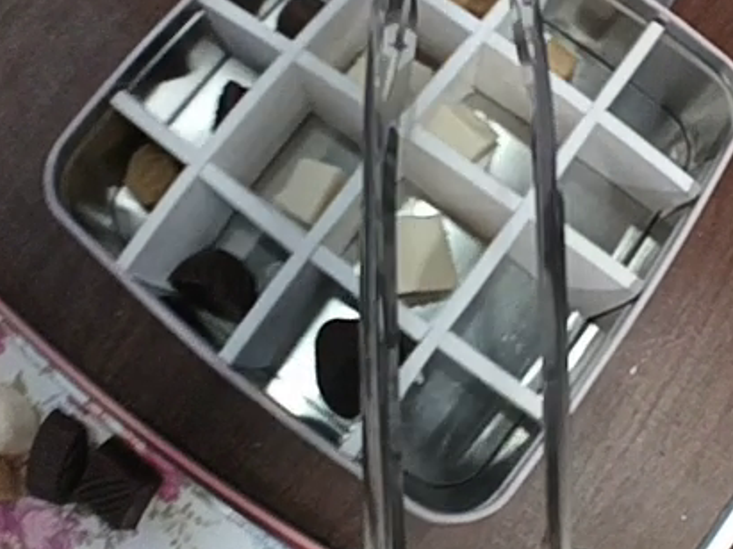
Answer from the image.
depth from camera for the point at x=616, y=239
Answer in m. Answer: The point at x=616, y=239 sits about 0.217 m away.
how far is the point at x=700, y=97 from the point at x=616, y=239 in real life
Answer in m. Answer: 0.065 m or so.
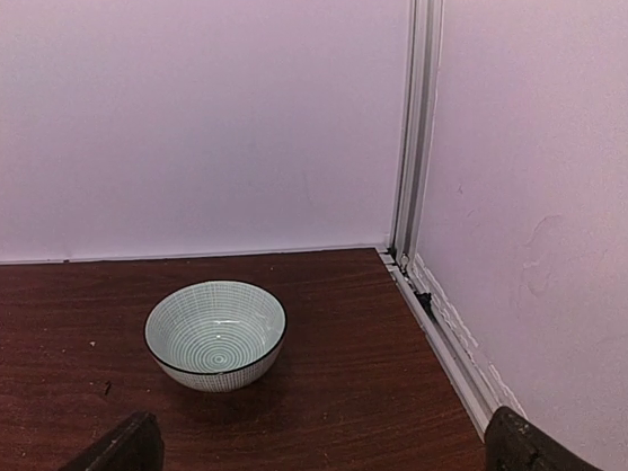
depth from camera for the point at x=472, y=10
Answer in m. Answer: The point at x=472, y=10 sits about 0.324 m away.
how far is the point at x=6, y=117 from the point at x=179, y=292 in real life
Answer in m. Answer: 0.363 m or so.
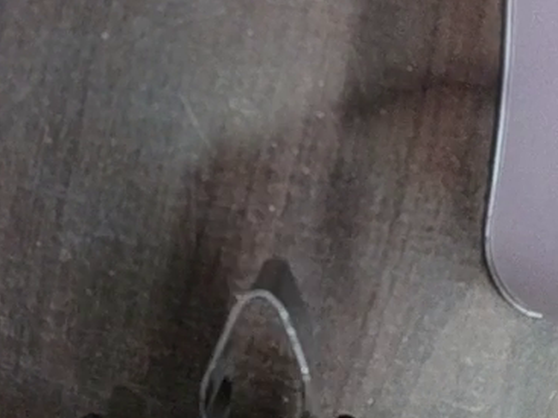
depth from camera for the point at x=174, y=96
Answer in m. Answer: The point at x=174, y=96 sits about 0.106 m away.
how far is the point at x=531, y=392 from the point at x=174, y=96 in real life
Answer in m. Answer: 0.114 m or so.
